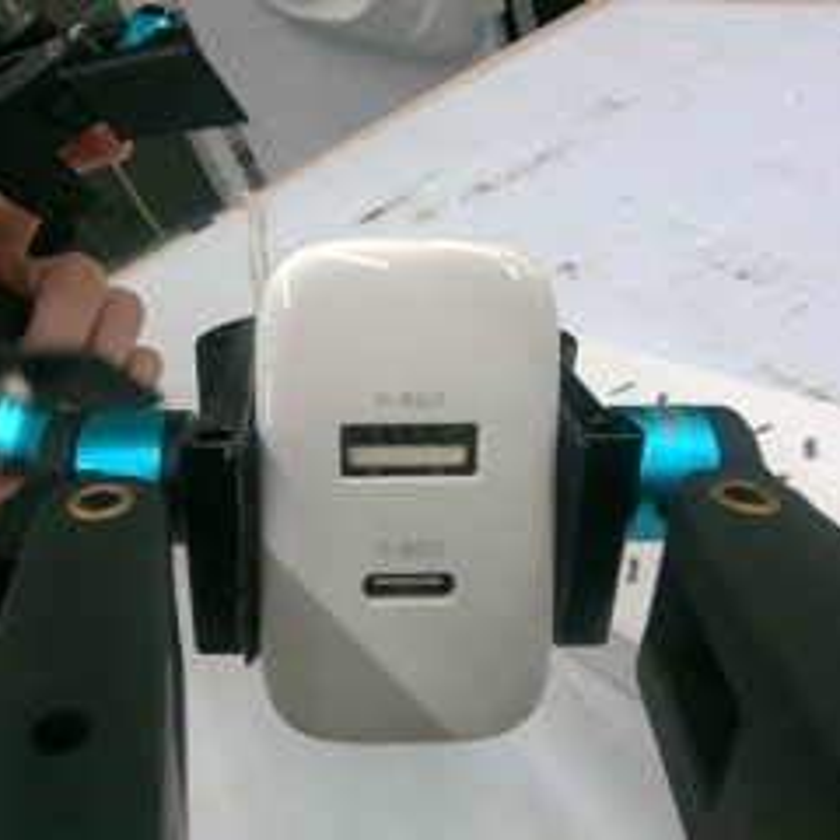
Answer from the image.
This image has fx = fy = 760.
The width of the white charger at pixel (407, 334) is 3cm.
The estimate for the length of the white charger at pixel (407, 334) is 6cm.
